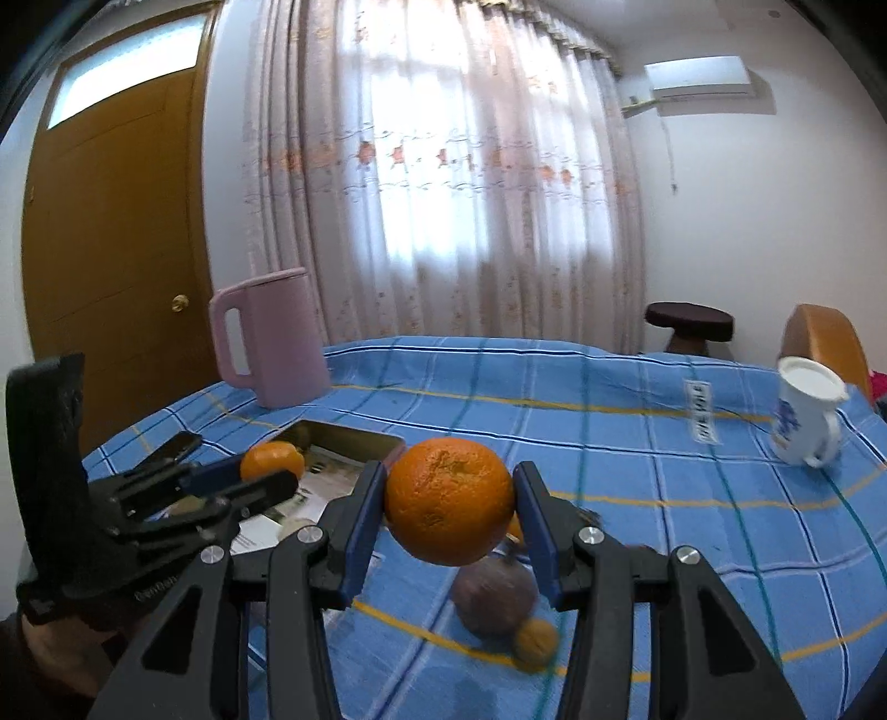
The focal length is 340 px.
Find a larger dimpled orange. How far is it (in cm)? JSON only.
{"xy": [449, 507], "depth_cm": 9.7}
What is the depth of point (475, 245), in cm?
138.5
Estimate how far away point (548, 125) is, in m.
1.390
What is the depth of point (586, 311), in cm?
193.8
